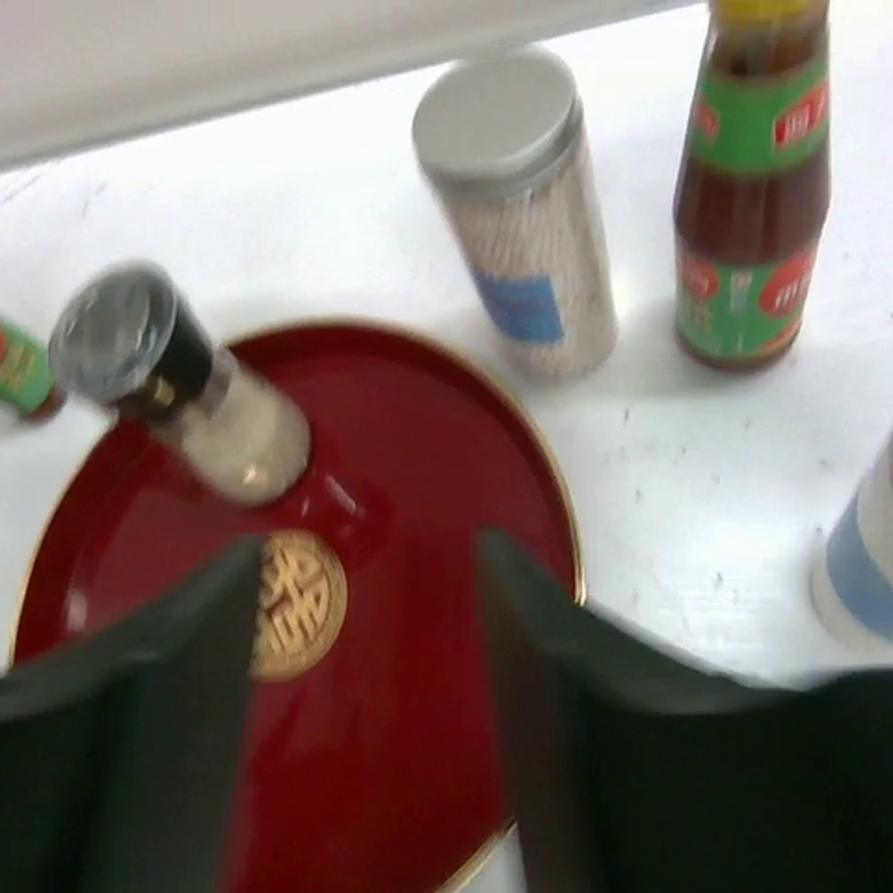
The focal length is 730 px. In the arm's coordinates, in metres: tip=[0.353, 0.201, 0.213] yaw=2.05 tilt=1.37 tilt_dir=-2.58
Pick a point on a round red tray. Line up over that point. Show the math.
Round red tray: at (373, 789)
Where the gripper would land: (549, 693)
Error right in the picture ≈ -0.080 m
Error up in the picture ≈ -0.035 m
Picture right, in the arm's axes = (cos(yaw), sin(yaw)) = (cos(2.05), sin(2.05)) = (-0.461, 0.887)
Picture up, in the arm's axes = (-sin(yaw), cos(yaw)) = (-0.887, -0.461)
Move = error right × picture right + error up × picture up = -0.080 × (-0.461, 0.887) + (-0.035) × (-0.887, -0.461) = (0.068, -0.055) m
Target = tip + move = (0.353, 0.201) + (0.068, -0.055) = (0.421, 0.146) m
Distance to move = √(0.068² + (-0.055)²) = 0.087 m
Lined up before the move (within 0.02 m)? 0.087 ≥ 0.02, so no
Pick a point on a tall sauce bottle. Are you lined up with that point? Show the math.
Tall sauce bottle: at (752, 190)
Where the gripper would land: (549, 693)
Error right in the picture ≈ 0.104 m
Error up in the picture ≈ 0.132 m
Picture right, in the arm's axes = (cos(yaw), sin(yaw)) = (cos(2.05), sin(2.05)) = (-0.461, 0.887)
Picture up, in the arm's axes = (-sin(yaw), cos(yaw)) = (-0.887, -0.461)
Move = error right × picture right + error up × picture up = 0.104 × (-0.461, 0.887) + 0.132 × (-0.887, -0.461) = (-0.165, 0.031) m
Target = tip + move = (0.353, 0.201) + (-0.165, 0.031) = (0.188, 0.232) m
Distance to move = √((-0.165)² + 0.031²) = 0.168 m
Lined up (within 0.02 m)? 0.168 ≥ 0.02, so no
